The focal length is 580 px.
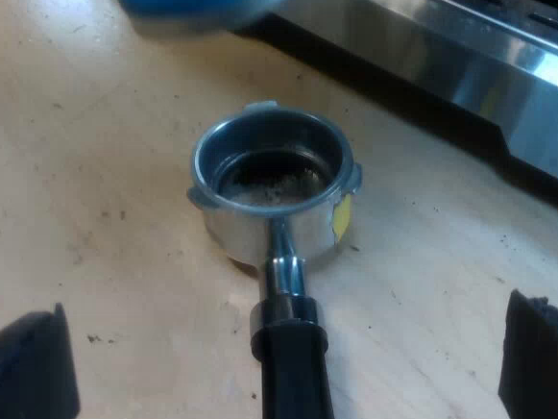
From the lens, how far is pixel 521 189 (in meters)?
0.260

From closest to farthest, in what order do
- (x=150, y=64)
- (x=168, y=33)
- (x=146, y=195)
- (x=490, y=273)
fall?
1. (x=168, y=33)
2. (x=490, y=273)
3. (x=146, y=195)
4. (x=150, y=64)

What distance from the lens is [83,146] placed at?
0.272m

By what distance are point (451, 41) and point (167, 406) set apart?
180mm

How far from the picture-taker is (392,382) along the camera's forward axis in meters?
0.203

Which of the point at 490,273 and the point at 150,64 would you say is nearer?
the point at 490,273

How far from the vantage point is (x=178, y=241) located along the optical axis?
0.239 m

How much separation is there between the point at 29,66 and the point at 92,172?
86 mm

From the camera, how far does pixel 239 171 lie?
0.786 feet

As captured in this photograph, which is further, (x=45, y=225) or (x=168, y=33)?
(x=45, y=225)

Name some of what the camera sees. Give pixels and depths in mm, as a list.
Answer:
- metal holder [273, 194]: 242 mm
- handle [296, 381]: 176 mm

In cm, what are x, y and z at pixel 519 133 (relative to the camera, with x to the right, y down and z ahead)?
(9.9, -3.2, 24.4)

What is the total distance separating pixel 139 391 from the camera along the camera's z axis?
0.199m

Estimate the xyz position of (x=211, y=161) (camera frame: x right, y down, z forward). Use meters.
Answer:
(-0.026, -0.018, 0.227)

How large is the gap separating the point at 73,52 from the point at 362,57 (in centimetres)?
15.3

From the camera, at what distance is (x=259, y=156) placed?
24.2 centimetres

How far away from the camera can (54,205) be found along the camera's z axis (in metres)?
0.250

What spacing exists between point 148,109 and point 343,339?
15.1 cm
